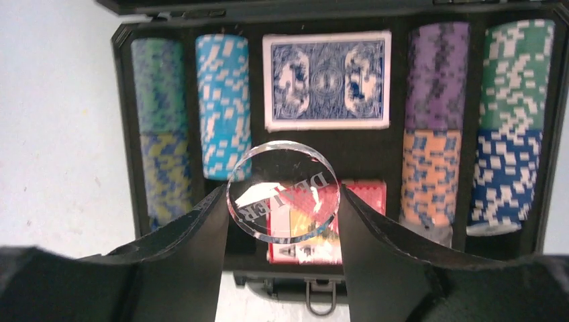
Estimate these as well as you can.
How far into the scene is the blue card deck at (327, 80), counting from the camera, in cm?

20.6

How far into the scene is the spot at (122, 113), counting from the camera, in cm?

23.4

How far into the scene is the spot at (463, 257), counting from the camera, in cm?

6.6

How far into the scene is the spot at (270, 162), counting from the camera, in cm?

13.5

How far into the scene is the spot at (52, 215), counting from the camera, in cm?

31.9

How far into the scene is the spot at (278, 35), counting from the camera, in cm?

20.6

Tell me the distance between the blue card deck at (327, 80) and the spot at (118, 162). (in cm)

23.1

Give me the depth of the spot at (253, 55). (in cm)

21.4

